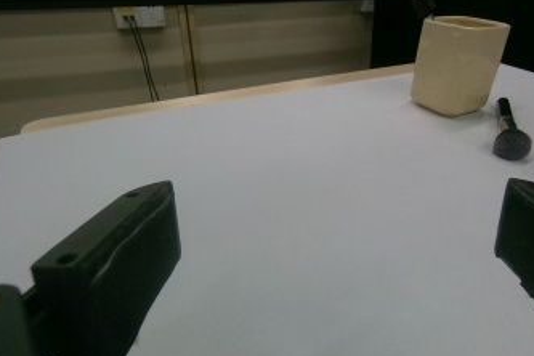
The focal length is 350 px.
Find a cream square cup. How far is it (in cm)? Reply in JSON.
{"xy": [459, 66], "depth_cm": 40.2}
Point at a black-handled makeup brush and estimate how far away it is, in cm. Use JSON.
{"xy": [510, 130], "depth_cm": 35.1}
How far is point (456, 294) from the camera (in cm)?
20.9
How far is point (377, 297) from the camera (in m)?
0.205
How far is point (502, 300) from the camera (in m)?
0.206
